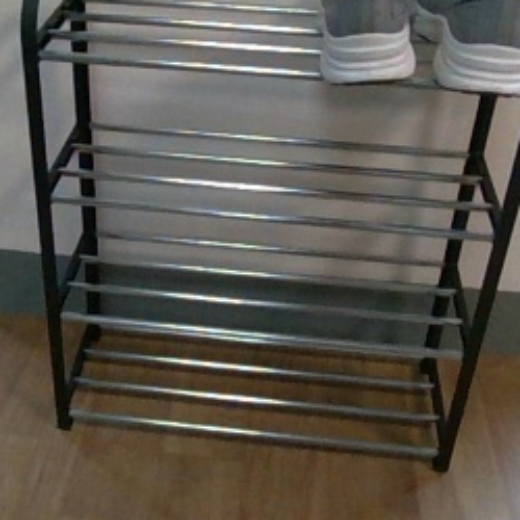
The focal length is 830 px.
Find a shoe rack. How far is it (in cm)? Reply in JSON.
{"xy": [219, 296], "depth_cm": 111.2}
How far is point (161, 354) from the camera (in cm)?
108.4
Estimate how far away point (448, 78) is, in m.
0.72
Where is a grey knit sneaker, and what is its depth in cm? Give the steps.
Location: (367, 5)
Edges: (323, 6), (412, 2)
Size in the image = √((412 - 323)² + (6 - 2)²) = 89 px
Real size ≈ 7.6 cm
Depth = focal length · real size / size in the image = 830 · 7.6 / 89 = 70.9 cm
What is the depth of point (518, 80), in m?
0.70
